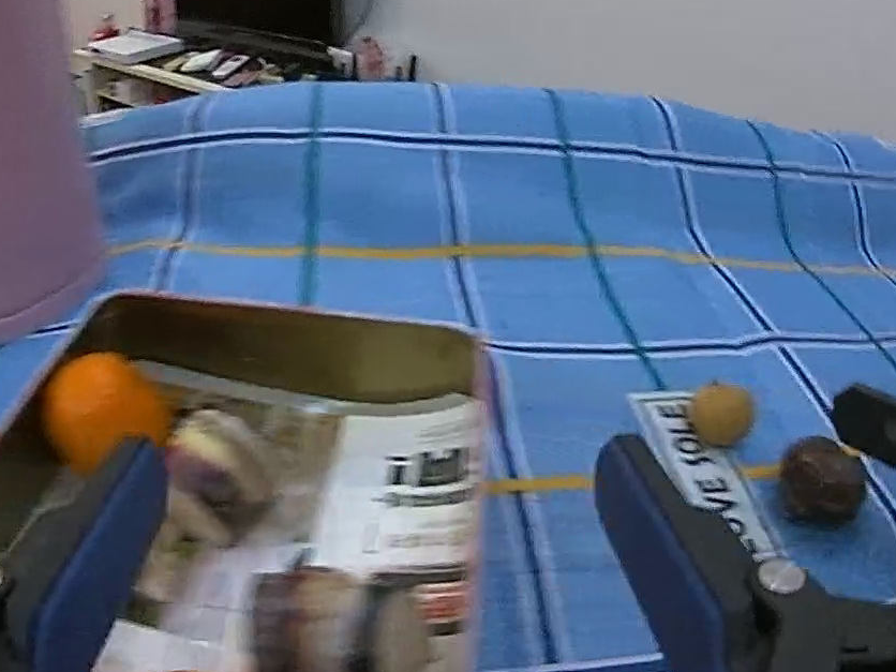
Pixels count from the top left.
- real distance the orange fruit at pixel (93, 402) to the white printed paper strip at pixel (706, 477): 22.7 cm
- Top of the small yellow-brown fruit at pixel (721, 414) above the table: 1.9 cm
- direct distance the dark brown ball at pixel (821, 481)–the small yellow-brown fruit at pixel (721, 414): 5.4 cm
